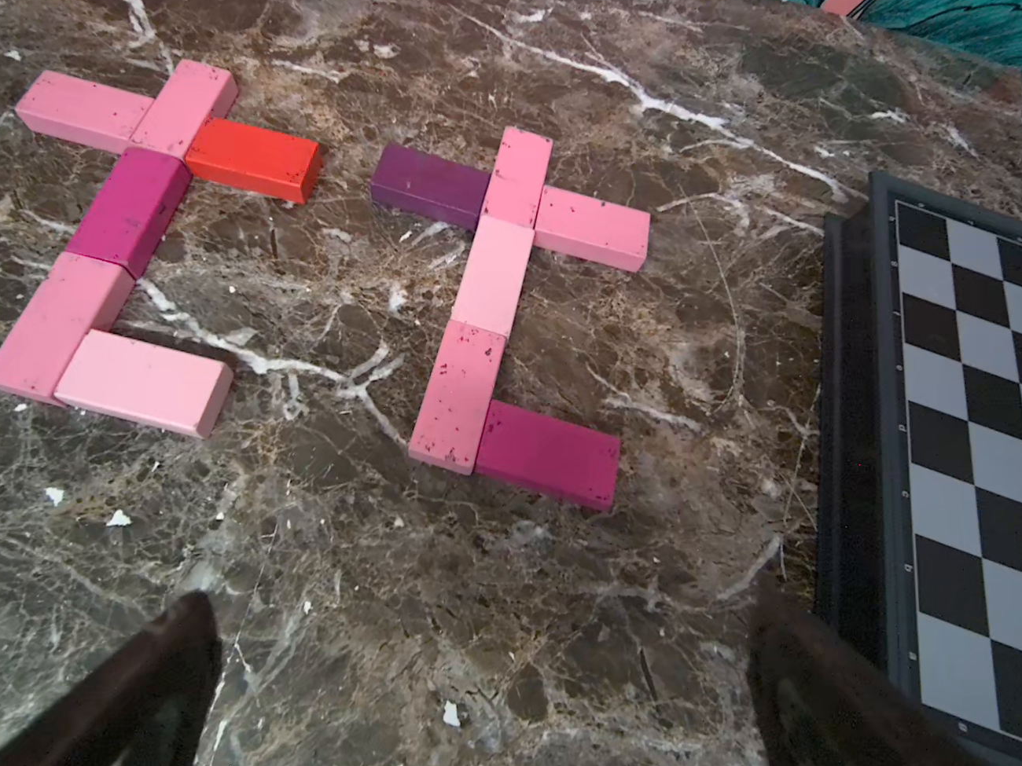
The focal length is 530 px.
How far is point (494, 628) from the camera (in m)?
0.213
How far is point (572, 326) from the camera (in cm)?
27.2
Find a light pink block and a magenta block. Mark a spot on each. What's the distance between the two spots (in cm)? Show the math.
Light pink block: pixel (142, 383), depth ~ 22.2 cm
Magenta block: pixel (121, 232), depth ~ 24.7 cm
Difference across the image ~ 6.8 cm
Depth difference = 24.7 - 22.2 = 2.5 cm
Straight-line distance = sqrt(difference across the image**2 + depth difference**2) = sqrt(6.8**2 + 2.5**2) = 7.2 cm
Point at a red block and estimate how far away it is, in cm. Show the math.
Pixel: (242, 156)
Opposite edges: (192, 144), (318, 174)
Apparent span = sqrt((318 - 192)**2 + (174 - 144)**2) = 130 px
True span ~ 6.5 cm
Depth = focal length * true span / apparent span = 530 * 6.5 / 130 = 26.5 cm
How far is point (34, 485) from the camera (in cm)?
21.4
